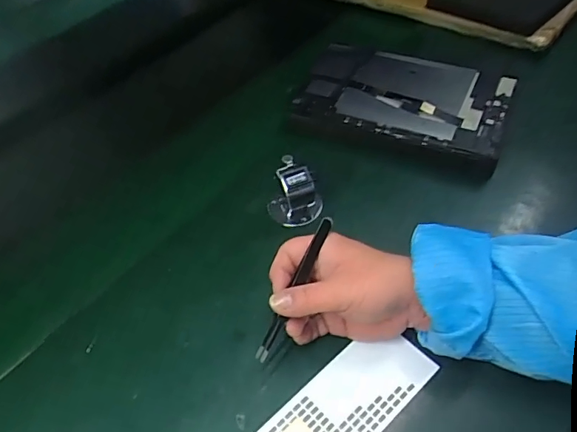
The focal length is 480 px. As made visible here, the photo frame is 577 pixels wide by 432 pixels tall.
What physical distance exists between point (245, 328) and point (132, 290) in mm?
130

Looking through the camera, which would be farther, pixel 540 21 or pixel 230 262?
pixel 540 21

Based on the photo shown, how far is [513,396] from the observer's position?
0.359 metres

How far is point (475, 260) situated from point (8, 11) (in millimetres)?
1053

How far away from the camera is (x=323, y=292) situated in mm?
357

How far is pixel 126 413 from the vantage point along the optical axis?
14.78 inches

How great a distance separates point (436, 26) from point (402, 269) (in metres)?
0.409

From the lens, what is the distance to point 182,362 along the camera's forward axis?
15.86 inches

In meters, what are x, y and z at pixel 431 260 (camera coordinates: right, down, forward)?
(0.102, 0.032, 0.345)

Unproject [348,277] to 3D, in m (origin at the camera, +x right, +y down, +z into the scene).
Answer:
(0.045, 0.046, 0.360)

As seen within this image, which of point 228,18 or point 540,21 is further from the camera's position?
point 228,18

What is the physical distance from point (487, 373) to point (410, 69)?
0.369 m

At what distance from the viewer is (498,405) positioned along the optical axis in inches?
14.09

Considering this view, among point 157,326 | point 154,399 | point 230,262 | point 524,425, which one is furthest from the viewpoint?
point 230,262

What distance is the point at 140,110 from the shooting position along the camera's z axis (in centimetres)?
65.6

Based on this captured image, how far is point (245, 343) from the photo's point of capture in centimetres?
40.7

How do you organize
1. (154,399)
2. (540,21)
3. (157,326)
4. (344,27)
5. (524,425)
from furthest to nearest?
(344,27) → (540,21) → (157,326) → (154,399) → (524,425)

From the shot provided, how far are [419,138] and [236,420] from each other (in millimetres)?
327

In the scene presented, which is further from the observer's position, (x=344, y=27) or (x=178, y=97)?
(x=344, y=27)

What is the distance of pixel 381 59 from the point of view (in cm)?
59.5

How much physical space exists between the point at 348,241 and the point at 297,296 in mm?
63

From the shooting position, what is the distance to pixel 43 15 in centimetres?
101.1

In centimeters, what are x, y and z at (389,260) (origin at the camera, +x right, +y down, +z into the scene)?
(7.7, 3.4, 36.9)
